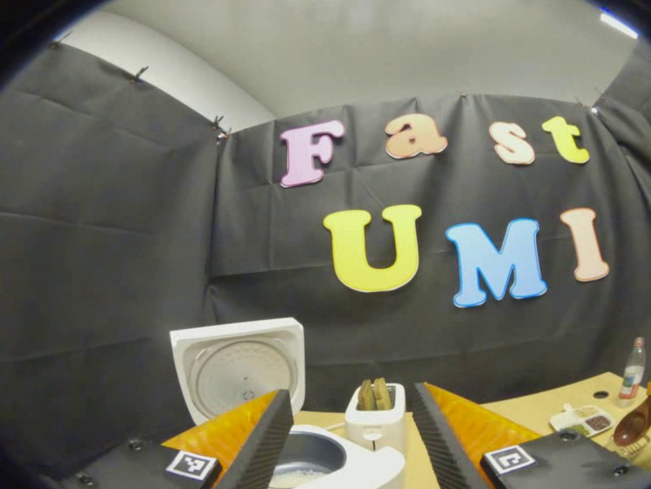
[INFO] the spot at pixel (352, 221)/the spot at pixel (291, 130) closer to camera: the spot at pixel (352, 221)
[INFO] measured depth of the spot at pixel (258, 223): 119.2 cm
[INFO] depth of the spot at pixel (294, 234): 112.3 cm
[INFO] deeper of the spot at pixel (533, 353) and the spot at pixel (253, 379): the spot at pixel (533, 353)
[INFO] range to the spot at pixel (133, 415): 59.5 cm
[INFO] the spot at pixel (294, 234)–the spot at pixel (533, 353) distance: 107.8 cm
